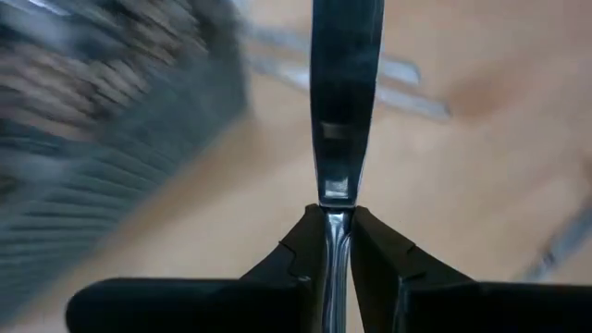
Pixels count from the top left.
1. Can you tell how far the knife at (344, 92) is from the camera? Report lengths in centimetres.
7.9 centimetres
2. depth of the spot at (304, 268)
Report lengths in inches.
2.5 inches
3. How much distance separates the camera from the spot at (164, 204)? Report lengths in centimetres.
28.2 centimetres
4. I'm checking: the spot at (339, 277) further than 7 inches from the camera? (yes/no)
No
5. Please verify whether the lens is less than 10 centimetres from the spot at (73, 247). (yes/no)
No
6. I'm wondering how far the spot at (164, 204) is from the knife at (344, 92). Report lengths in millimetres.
252 millimetres
